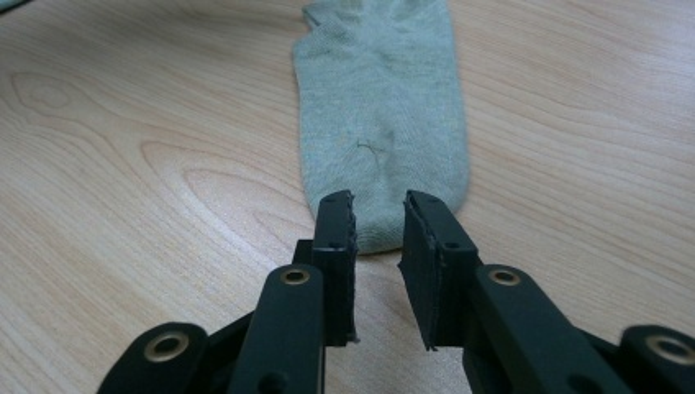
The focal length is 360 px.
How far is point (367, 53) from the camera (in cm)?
19.4
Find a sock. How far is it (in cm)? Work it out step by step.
Location: (382, 122)
Opposite edges: (300, 130), (462, 118)
Apparent size = sqrt((462 - 300)^2 + (130 - 118)^2) = 162 px
Real size: about 7.5 cm
Distance = focal length * real size / apparent size = 360 * 7.5 / 162 = 16.7 cm
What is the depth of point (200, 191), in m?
0.147
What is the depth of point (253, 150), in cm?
15.8
